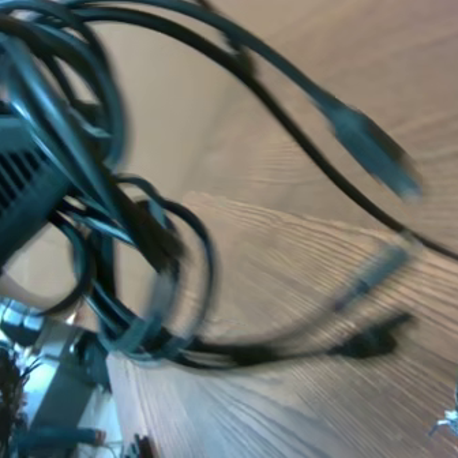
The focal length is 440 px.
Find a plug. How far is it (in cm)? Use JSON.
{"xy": [376, 151], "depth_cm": 13.8}
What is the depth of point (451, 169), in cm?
35.2
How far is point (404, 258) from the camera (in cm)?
35.6
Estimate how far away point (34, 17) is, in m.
0.128
